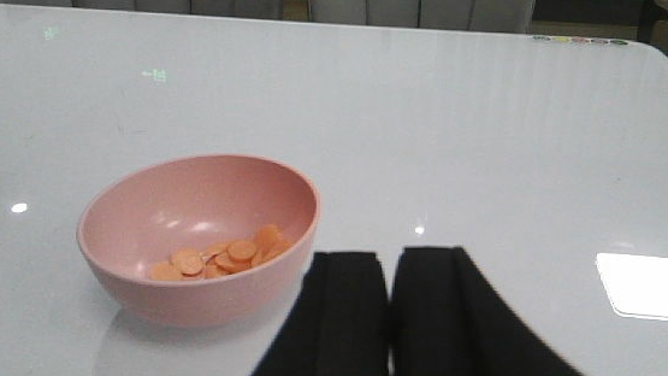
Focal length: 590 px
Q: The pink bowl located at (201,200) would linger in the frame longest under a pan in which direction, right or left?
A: left
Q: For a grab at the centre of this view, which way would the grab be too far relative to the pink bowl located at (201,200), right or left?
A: right
